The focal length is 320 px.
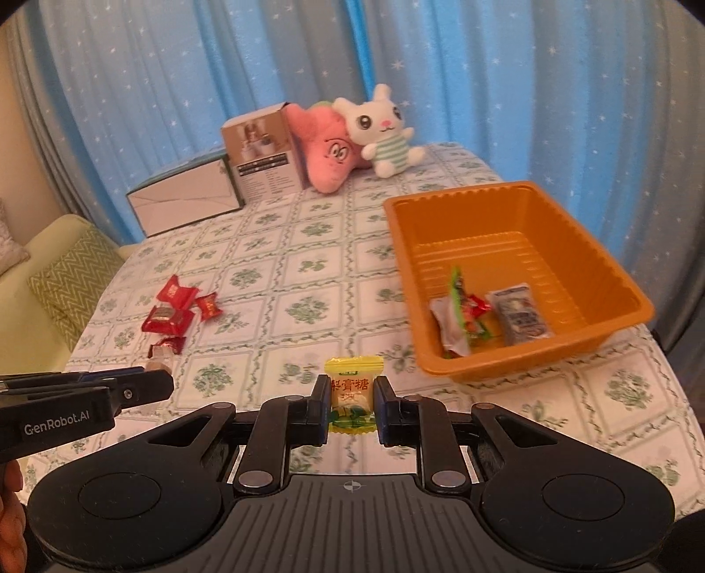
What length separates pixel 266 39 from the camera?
0.667m

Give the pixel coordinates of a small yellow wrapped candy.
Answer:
[352,392]

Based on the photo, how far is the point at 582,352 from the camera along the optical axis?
0.835 ft

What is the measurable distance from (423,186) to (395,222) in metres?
0.245

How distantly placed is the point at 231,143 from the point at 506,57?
0.706m

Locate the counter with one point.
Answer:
(638, 396)

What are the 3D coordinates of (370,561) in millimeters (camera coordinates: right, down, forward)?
(3, 38, 38)

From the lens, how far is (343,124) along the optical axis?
59.8 cm

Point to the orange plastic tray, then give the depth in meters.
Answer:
[573,229], 0.300 meters

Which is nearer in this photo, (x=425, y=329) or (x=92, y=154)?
(x=425, y=329)

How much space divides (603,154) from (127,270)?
1270 millimetres

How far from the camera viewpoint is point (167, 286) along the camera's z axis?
44.9 centimetres

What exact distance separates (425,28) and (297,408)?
84.4cm

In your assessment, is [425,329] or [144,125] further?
[144,125]

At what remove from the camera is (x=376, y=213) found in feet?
1.694

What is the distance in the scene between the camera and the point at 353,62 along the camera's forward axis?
643 millimetres

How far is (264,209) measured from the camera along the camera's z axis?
642 millimetres

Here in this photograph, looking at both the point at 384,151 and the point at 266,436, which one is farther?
the point at 384,151

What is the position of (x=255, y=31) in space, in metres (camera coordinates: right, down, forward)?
(-0.262, -0.752, 0.648)

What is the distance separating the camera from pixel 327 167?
23.62 inches
